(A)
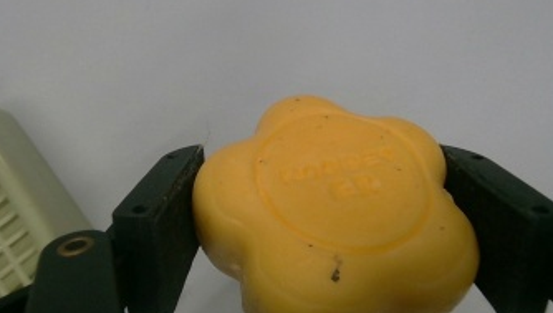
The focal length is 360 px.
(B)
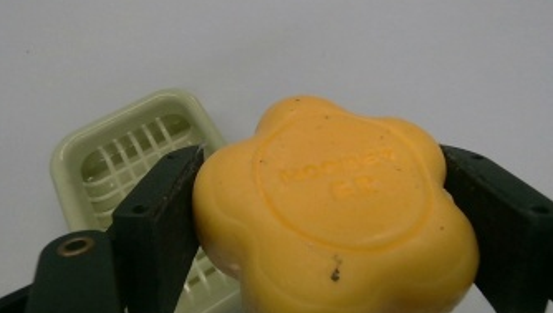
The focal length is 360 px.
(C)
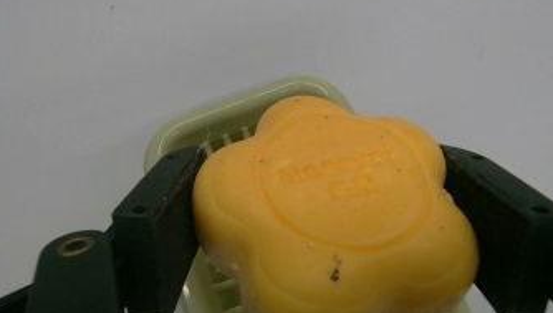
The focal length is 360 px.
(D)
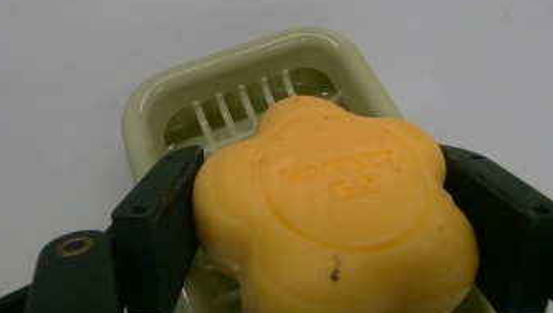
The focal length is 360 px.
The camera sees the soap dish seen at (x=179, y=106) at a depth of 5.0 in.
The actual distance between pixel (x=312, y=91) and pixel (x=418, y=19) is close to 3.0 in.
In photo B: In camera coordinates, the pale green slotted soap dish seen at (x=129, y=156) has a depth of 8.2 in.
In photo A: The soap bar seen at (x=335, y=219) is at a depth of 2.6 in.
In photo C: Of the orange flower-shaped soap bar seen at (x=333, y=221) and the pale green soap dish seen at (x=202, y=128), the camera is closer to the orange flower-shaped soap bar.
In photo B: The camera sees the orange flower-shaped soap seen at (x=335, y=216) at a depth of 2.7 in.
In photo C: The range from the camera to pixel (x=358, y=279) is 2.4 in.
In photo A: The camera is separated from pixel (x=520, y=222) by 2.6 in.
